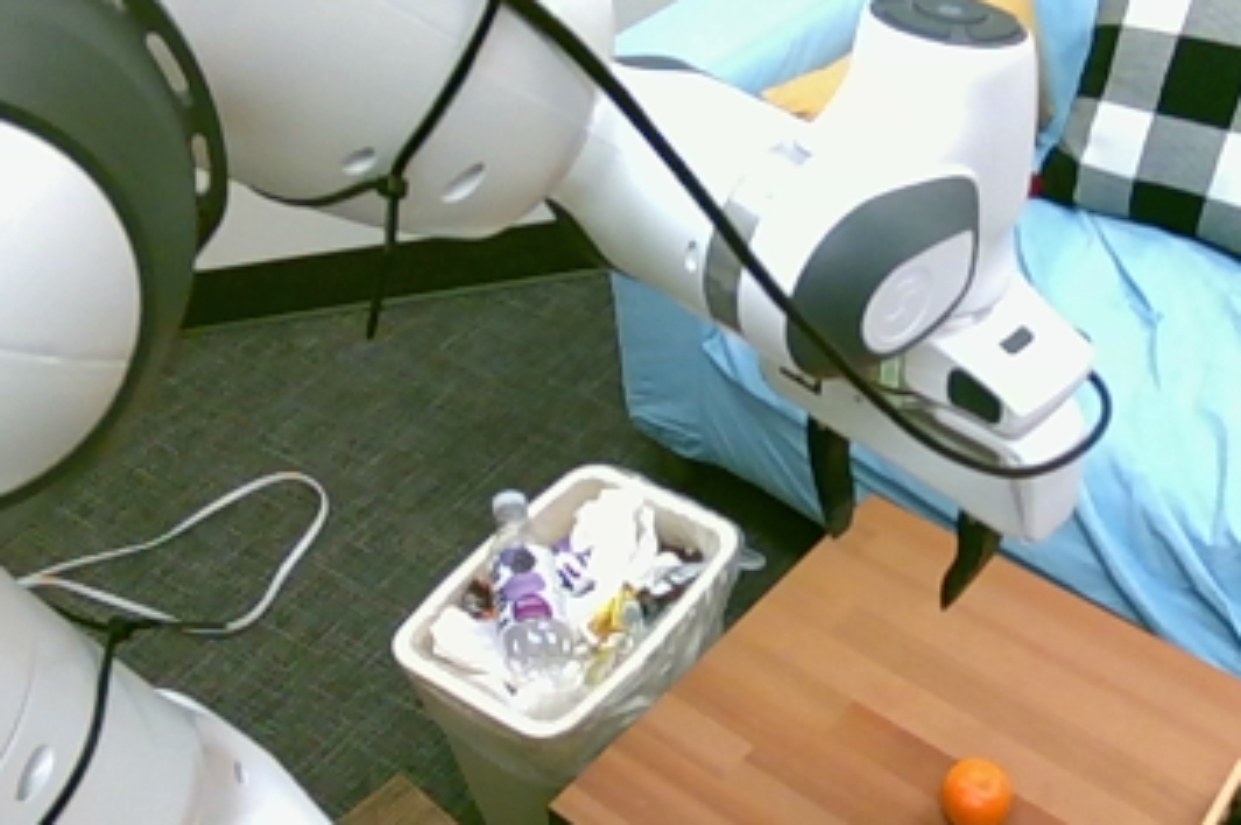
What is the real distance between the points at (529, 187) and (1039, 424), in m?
0.358
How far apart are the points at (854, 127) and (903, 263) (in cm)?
6.1
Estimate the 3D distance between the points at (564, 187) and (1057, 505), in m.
0.388
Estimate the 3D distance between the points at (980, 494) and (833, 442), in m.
0.116
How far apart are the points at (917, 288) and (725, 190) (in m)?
0.091
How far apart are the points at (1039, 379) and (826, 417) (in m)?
0.171
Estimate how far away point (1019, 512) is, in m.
0.725
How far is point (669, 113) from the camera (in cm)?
60.5
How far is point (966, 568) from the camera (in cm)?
80.3
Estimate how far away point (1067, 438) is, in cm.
70.1
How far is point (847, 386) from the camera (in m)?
0.772
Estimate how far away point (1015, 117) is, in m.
0.608
